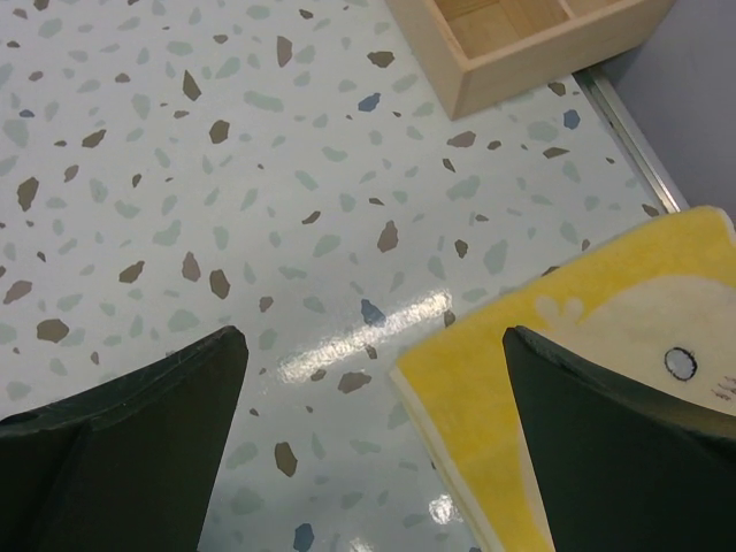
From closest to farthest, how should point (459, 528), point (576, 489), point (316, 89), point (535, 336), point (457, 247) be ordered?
point (576, 489), point (535, 336), point (459, 528), point (457, 247), point (316, 89)

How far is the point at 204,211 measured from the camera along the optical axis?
310 millimetres

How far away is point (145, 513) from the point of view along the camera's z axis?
0.087 meters

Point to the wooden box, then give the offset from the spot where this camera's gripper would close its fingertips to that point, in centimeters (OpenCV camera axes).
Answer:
(518,46), offset (8.8, -16.4, 12.7)

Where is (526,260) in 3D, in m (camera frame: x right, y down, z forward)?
(0.098, -0.015, 0.299)

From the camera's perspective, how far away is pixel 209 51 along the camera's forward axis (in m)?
0.339

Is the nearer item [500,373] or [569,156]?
[500,373]

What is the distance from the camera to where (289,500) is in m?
0.267

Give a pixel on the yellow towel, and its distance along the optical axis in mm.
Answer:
(481,385), 271 mm

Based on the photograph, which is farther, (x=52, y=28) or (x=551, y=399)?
(x=52, y=28)

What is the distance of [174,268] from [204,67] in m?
0.156

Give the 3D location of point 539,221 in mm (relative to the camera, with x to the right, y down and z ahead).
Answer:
(110, -42, 305)

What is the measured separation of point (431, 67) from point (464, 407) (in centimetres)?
22.9

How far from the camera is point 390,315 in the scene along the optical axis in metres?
0.292

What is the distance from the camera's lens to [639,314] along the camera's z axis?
282mm

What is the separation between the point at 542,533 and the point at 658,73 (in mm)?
327

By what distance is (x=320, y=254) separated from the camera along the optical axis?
0.301 metres

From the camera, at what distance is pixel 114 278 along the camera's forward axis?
0.982 feet

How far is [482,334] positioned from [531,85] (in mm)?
186
